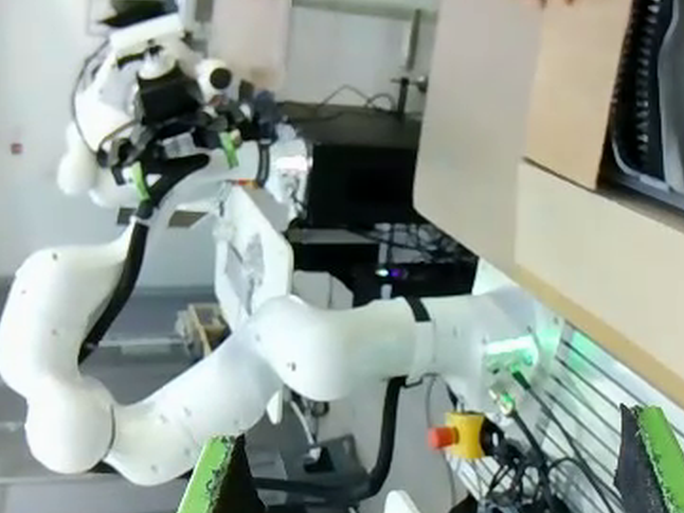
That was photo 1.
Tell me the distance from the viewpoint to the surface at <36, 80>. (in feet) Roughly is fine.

16

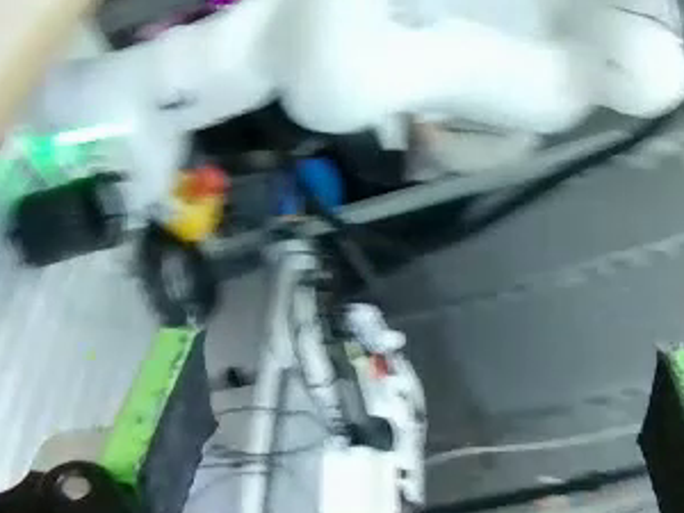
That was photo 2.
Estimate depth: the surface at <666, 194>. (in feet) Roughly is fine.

11

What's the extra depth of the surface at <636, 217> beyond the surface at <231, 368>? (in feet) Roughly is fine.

7

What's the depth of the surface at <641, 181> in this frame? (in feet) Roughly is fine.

11

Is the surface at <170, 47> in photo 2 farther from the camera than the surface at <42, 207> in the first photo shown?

no

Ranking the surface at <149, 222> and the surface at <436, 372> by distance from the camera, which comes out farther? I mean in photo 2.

surface at <436, 372>

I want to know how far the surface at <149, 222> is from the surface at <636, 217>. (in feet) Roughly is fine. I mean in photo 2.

9

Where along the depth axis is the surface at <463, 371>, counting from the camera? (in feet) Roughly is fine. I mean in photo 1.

3

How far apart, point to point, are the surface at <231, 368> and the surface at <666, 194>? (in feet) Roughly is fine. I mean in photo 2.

9

